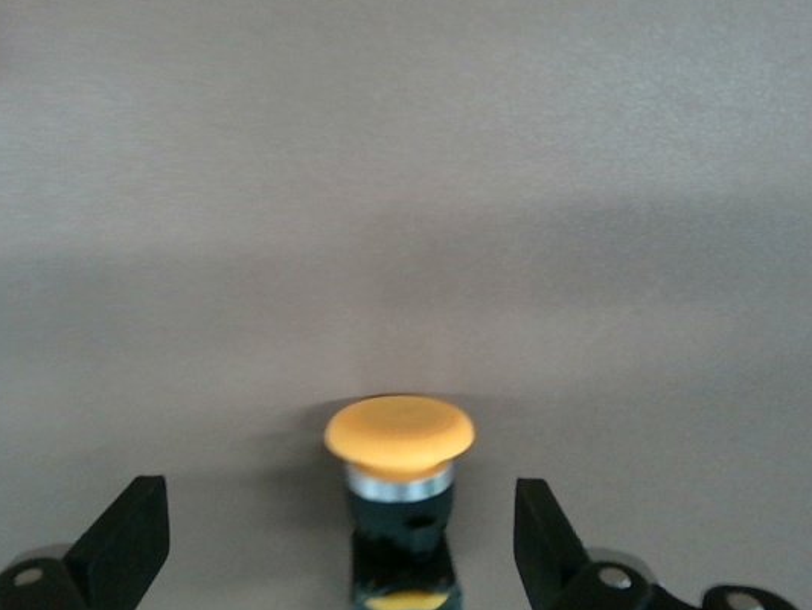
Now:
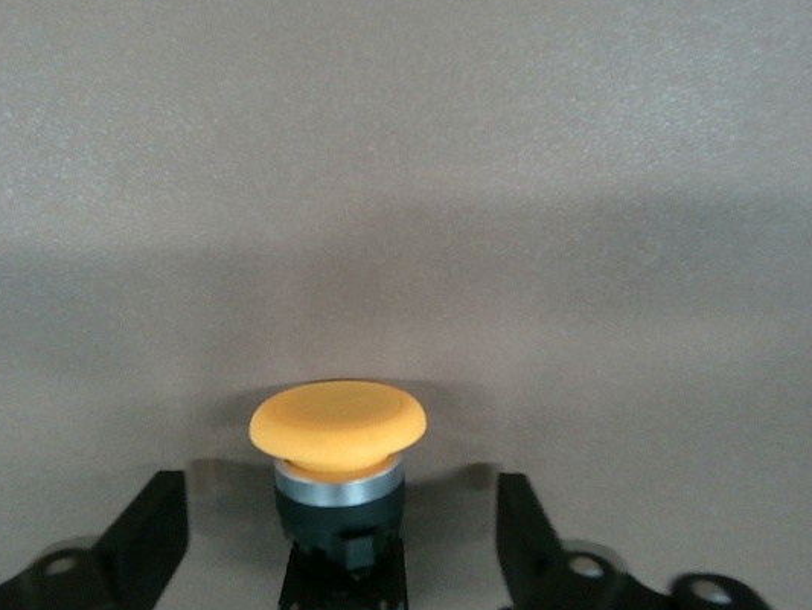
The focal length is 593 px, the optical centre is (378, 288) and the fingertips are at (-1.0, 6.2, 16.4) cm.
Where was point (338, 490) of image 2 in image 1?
[402, 488]
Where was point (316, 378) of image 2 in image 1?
[371, 391]
